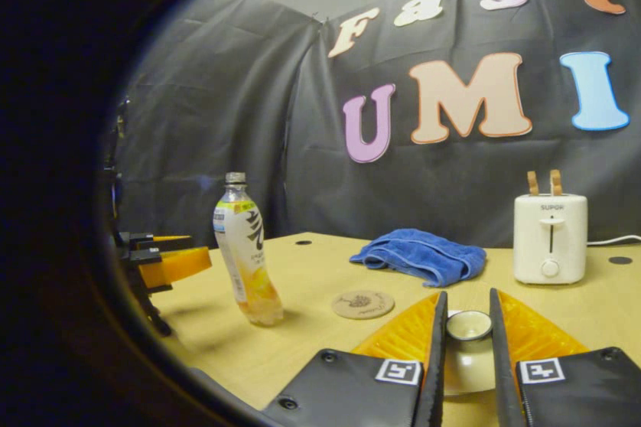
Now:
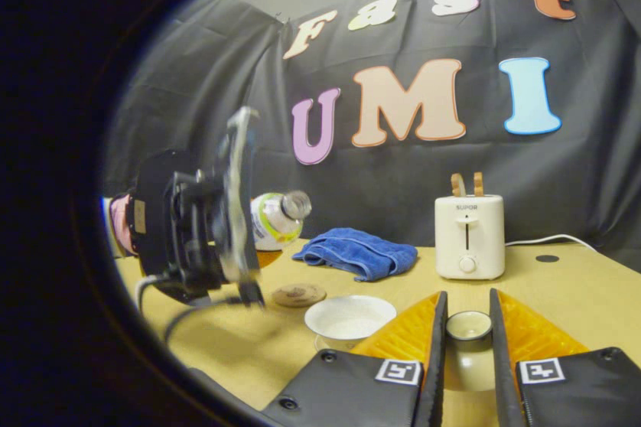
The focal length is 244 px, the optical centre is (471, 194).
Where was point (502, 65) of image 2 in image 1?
[563, 59]
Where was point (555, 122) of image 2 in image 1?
[623, 117]
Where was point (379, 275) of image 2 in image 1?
[451, 280]
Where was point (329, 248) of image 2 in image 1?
[393, 251]
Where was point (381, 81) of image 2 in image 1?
[439, 76]
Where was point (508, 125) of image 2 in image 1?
[575, 120]
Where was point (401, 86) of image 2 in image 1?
[461, 81]
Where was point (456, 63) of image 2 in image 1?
[516, 57]
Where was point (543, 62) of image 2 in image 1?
[604, 56]
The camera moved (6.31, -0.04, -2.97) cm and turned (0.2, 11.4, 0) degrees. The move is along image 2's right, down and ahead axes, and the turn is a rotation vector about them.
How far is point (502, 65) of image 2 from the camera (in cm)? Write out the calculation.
Same point in image 1: (563, 59)
Lens distortion: too large to triangulate
Depth by eye ~ 72.5 cm
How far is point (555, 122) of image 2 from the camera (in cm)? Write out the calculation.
Same point in image 1: (623, 117)
Lens distortion: too large to triangulate
Depth by eye ~ 71.6 cm
